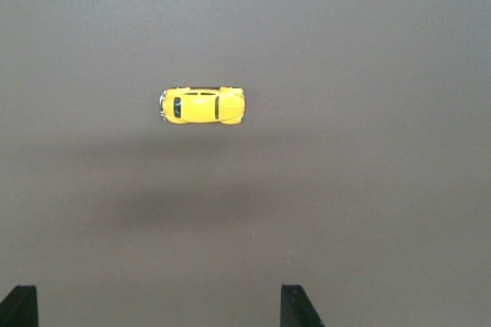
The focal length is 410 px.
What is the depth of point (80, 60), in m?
0.533
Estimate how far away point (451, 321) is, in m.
0.626
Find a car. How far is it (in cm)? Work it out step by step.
Position in the image: (203, 105)
Edges: (160, 105), (245, 105)
Apparent size = 245 − 160 = 85 px
True size ≈ 10.9 cm
Depth = focal length × true size ÷ apparent size = 410 × 10.9 ÷ 85 = 52.6 cm
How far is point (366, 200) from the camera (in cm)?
58.1
